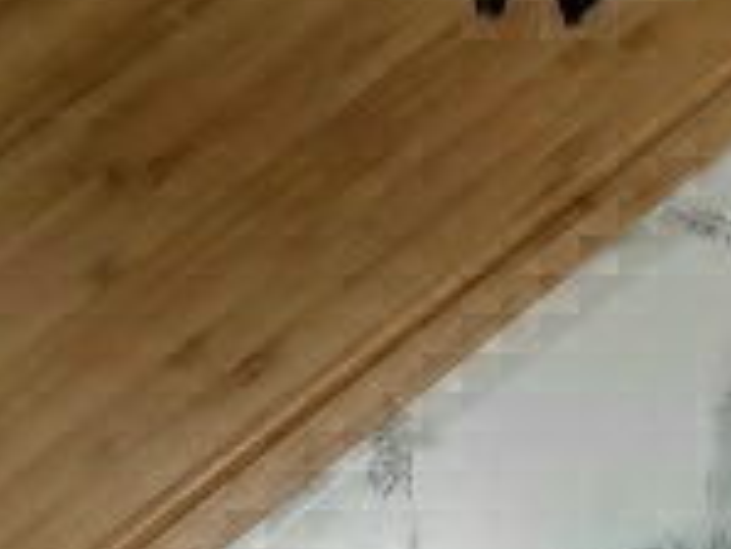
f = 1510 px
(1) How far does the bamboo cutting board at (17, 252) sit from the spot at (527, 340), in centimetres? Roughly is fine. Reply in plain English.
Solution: As the crow flies, the spot at (527, 340) to the bamboo cutting board at (17, 252) is 16 centimetres.
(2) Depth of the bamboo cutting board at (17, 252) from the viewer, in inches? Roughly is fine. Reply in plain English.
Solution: The camera sees the bamboo cutting board at (17, 252) at a depth of 18 inches.
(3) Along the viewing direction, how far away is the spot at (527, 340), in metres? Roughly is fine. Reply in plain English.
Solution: The estimated depth of the spot at (527, 340) from the camera is 0.48 metres.
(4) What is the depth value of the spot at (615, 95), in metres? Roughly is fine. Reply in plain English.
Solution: The distance between the lens and the spot at (615, 95) is 0.47 metres.
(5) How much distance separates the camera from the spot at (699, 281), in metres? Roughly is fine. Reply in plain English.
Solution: From the viewpoint of this photo, the spot at (699, 281) is 0.48 metres away.
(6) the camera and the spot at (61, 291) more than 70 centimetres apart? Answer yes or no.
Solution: no
